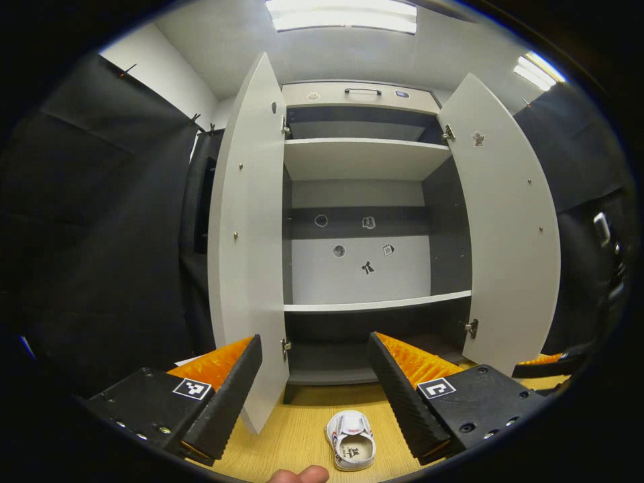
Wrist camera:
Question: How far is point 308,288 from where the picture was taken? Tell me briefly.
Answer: Roughly 680 mm from the viewpoint.

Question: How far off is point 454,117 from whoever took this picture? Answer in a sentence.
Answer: The camera is 385 mm from point 454,117.

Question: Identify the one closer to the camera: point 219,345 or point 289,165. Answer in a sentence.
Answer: Pretty sure it's point 219,345.

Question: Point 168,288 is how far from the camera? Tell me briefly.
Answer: Roughly 696 mm from the viewpoint.

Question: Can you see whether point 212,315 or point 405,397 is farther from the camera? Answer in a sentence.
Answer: My answer is point 212,315.

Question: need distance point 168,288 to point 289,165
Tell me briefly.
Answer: About 724 mm, straight-line.

